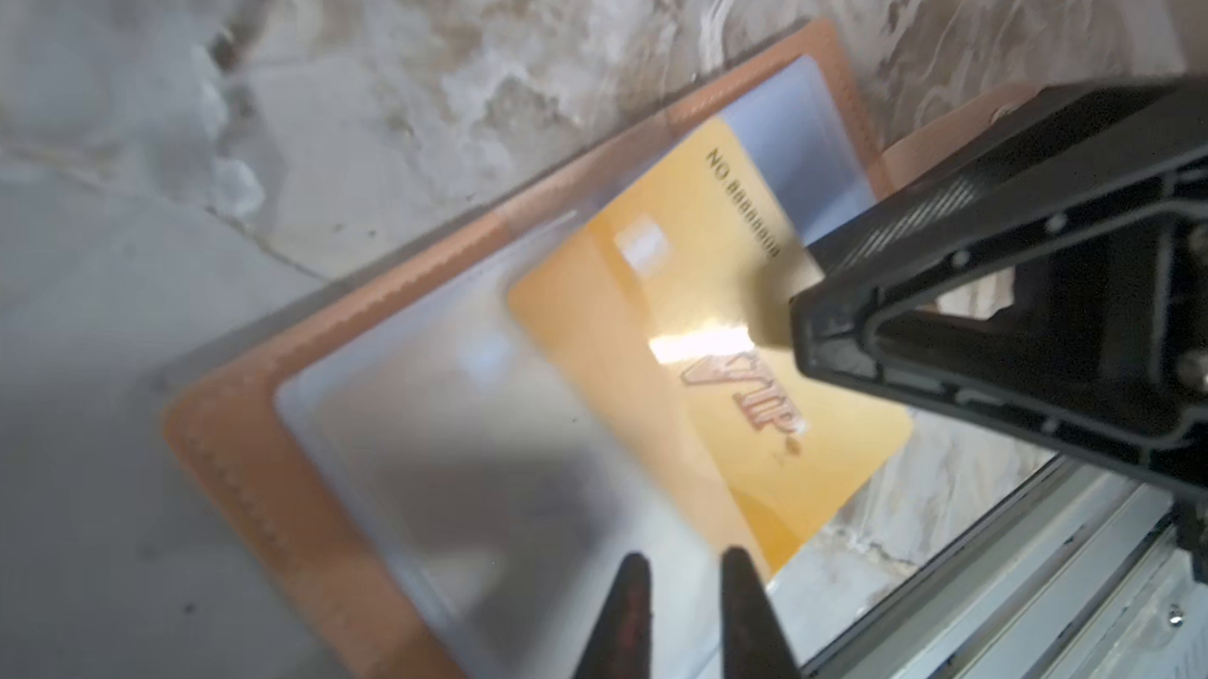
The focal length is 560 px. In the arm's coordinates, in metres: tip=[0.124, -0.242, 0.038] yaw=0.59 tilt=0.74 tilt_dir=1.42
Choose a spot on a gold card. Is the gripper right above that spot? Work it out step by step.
Gold card: at (760, 435)
Where the gripper would land: (600, 527)
Error right in the picture ~ 0.033 m
Error up in the picture ~ 0.017 m
Picture right, in the arm's axes = (cos(yaw), sin(yaw)) = (cos(0.59), sin(0.59)) = (0.831, 0.556)
Picture up, in the arm's axes = (-sin(yaw), cos(yaw)) = (-0.556, 0.831)
Move = error right * picture right + error up * picture up = 0.033 * (0.831, 0.556) + 0.017 * (-0.556, 0.831) = (0.018, 0.032) m
New position = tip + move = (0.124, -0.242) + (0.018, 0.032) = (0.142, -0.210) m
Length of the move = sqrt(0.018**2 + 0.032**2) = 0.037 m
Lined up (within 0.02 m)? 0.037 >= 0.02, so no
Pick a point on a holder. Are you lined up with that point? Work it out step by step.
Holder: at (243, 462)
Where the gripper would land: (600, 527)
Error right in the picture ~ -0.061 m
Error up in the picture ~ 0.022 m
Picture right, in the arm's axes = (cos(yaw), sin(yaw)) = (cos(0.59), sin(0.59)) = (0.831, 0.556)
Picture up, in the arm's axes = (-sin(yaw), cos(yaw)) = (-0.556, 0.831)
Move = error right * picture right + error up * picture up = -0.061 * (0.831, 0.556) + 0.022 * (-0.556, 0.831) = (-0.063, -0.016) m
New position = tip + move = (0.124, -0.242) + (-0.063, -0.016) = (0.061, -0.258) m
Length of the move = sqrt((-0.063)**2 + (-0.016)**2) = 0.065 m
Lined up (within 0.02 m)? 0.065 >= 0.02, so no
